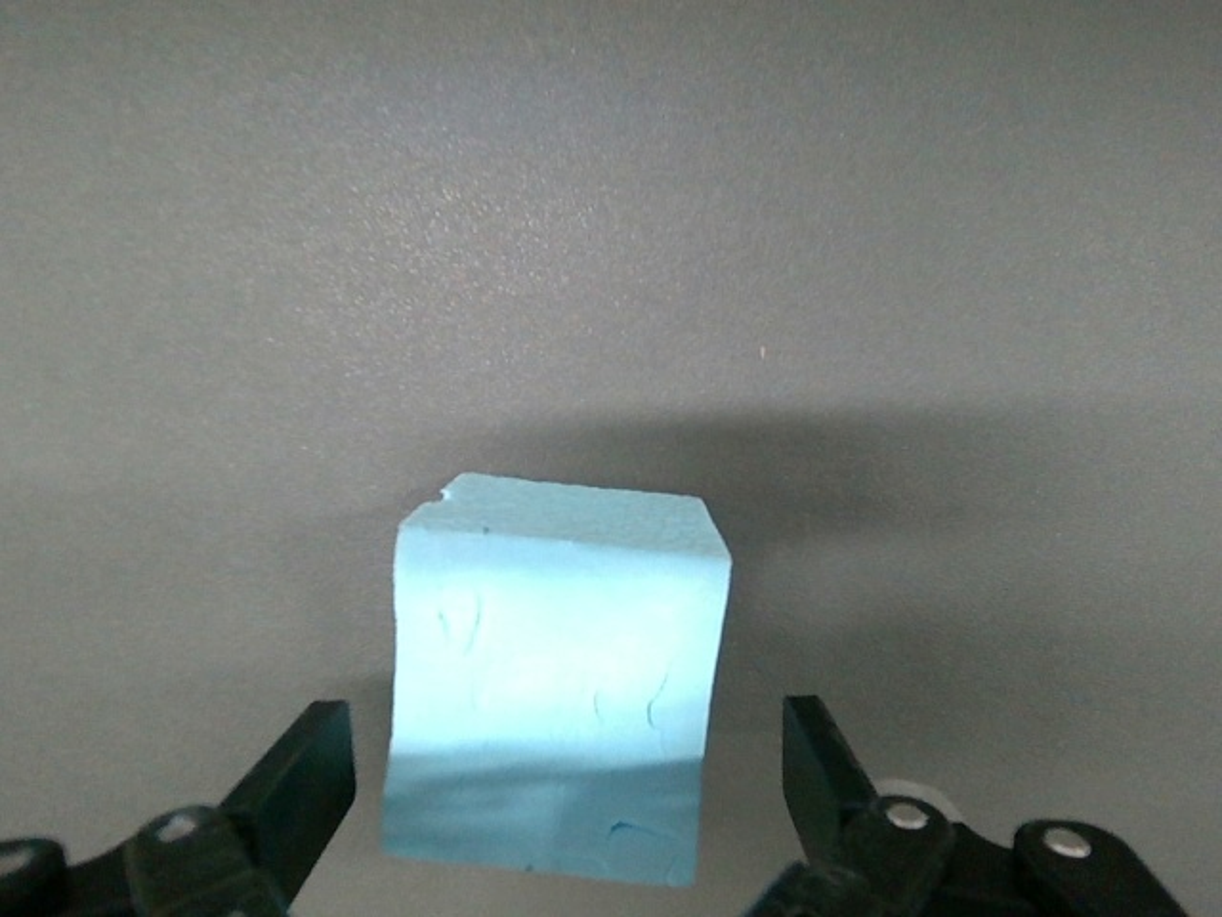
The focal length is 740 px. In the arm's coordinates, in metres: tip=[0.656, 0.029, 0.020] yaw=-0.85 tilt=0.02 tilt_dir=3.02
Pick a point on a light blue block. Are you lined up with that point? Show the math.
Light blue block: at (562, 610)
Where the gripper would land: (570, 746)
Gap right in the image ≈ 0.003 m
Gap up in the image ≈ 0.043 m
Image right, in the arm's axes = (cos(yaw), sin(yaw)) = (cos(-0.85), sin(-0.85)) = (0.660, -0.751)
Image up, in the arm's axes = (-sin(yaw), cos(yaw)) = (0.751, 0.660)
Move = gap right · image right + gap up · image up = 0.003 · (0.660, -0.751) + 0.043 · (0.751, 0.660) = (0.034, 0.026) m
New position = tip + move = (0.656, 0.029) + (0.034, 0.026) = (0.690, 0.055) m
Distance to move = √(0.034² + 0.026²) = 0.043 m
Lined up (within 0.02 m)? 0.043 ≥ 0.02, so no
